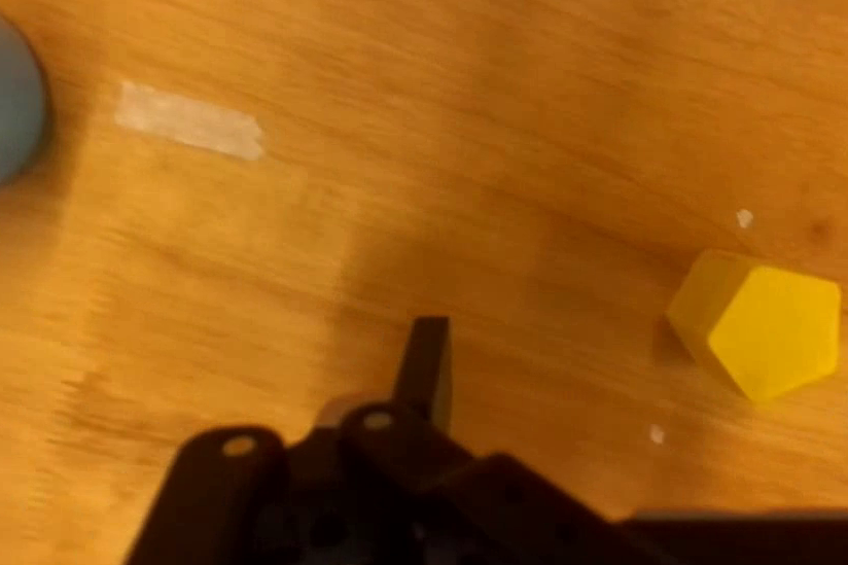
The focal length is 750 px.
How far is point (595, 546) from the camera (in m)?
0.08
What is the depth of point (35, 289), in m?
0.24
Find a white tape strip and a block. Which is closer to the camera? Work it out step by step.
White tape strip: pixel (190, 119), depth ≈ 23.7 cm
Block: pixel (773, 331), depth ≈ 21.5 cm
Compare the depths: 21.5 < 23.7
Answer: block
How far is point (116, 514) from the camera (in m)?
0.25
